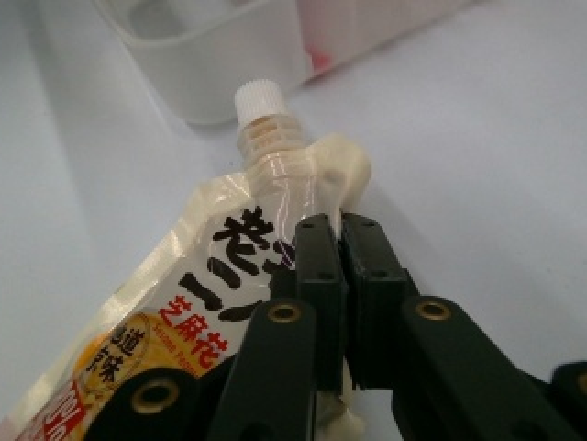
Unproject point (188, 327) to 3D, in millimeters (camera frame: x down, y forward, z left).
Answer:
(25, 93, 24)

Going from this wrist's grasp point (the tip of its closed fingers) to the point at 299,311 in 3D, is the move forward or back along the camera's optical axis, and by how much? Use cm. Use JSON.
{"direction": "back", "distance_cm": 4.4}

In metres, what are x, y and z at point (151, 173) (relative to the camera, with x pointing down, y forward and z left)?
(-0.020, 0.171, 0.060)

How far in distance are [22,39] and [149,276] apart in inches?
7.96

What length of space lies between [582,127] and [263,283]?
0.458ft

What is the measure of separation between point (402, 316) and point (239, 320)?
4.2 centimetres

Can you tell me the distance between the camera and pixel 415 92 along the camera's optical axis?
172 mm

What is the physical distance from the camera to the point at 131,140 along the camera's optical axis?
0.183 meters

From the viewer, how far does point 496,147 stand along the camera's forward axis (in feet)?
0.498

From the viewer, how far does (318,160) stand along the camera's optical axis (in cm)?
11.5

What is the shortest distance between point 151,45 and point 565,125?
0.511 feet

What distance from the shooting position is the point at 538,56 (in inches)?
6.79

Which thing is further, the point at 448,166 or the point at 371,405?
the point at 448,166

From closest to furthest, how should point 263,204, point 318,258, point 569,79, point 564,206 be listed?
point 318,258, point 263,204, point 564,206, point 569,79

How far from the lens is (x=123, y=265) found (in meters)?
0.150

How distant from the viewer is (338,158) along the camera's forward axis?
114 millimetres

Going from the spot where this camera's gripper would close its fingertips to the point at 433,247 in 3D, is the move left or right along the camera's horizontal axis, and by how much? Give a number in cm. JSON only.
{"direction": "right", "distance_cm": 3.7}

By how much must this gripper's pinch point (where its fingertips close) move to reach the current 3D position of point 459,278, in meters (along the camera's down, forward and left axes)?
(0.012, 0.016, -0.043)

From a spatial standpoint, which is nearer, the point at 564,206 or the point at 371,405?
the point at 371,405

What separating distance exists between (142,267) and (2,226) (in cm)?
7.4

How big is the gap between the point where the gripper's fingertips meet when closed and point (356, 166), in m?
0.023

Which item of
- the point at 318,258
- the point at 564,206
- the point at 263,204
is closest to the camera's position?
the point at 318,258

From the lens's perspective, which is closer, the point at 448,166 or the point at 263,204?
the point at 263,204

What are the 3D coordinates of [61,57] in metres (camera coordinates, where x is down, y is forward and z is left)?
(-0.090, 0.223, 0.129)

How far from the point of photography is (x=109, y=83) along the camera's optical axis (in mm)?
205

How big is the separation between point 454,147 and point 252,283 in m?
0.102

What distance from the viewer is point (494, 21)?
0.616ft
